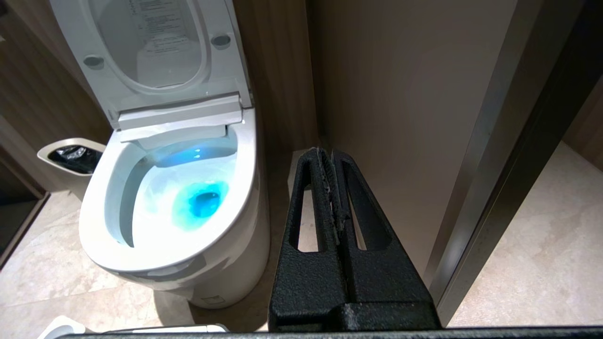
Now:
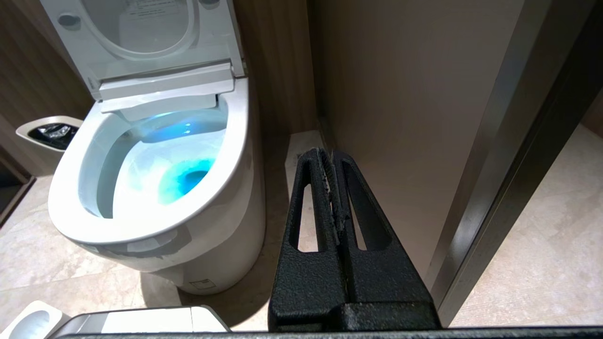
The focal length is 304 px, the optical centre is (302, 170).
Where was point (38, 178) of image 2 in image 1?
[52, 193]
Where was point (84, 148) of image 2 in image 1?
[107, 178]
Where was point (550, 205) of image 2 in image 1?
[535, 224]
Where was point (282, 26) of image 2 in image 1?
[286, 54]
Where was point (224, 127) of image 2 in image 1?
[233, 153]
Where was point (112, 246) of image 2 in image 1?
[135, 272]
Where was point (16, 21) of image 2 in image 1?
[40, 54]
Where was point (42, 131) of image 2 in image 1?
[60, 152]
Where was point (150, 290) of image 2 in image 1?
[163, 304]
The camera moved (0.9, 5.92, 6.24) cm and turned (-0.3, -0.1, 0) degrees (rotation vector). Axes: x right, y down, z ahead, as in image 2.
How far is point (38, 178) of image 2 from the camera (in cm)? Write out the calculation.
Same point in image 1: (52, 193)
Lens distortion: small
Corrected for the turn = (52, 193) rotated by (0.3, 0.1, 0) degrees = (53, 191)
Shift in x = 53 − 38 = 15 px
Pixels from centre = 53 − 302 = -249 px
Depth = (focal length × move right − pixels from centre × move ahead) ÷ shift = (304 × 0.9 − (-249) × 6.24) ÷ 15 = (273.6 − (-1553.76)) ÷ 15 = 1827.36 ÷ 15 = 121.8 cm
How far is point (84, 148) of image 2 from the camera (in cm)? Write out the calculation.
Same point in image 1: (107, 178)
Lens distortion: small
Corrected for the turn = (107, 178) rotated by (0.3, 0.1, 0) degrees = (108, 176)
Shift in y = 176 − 148 = 28 px
Pixels from centre = 176 − 170 = 6 px
Depth = (focal length × move down − pixels from centre × move ahead) ÷ shift = (304 × 5.92 − 6 × 6.24) ÷ 28 = (1799.68 − 37.44) ÷ 28 = 1762.24 ÷ 28 = 62.9 cm
